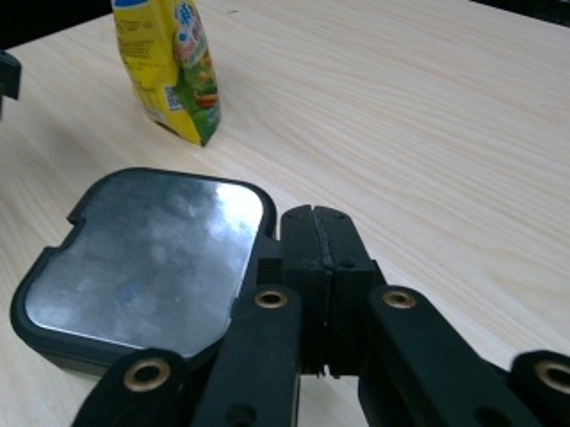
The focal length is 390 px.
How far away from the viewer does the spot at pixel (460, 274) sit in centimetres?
About 22.0 centimeters

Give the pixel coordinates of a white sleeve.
I don't see the white sleeve anywhere in the frame.

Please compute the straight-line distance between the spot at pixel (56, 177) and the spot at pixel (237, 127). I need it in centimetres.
About 14.0 centimeters

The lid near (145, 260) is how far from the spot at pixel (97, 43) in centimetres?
About 38.9 centimeters

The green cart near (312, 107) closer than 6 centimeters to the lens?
The camera can't see the green cart from here.

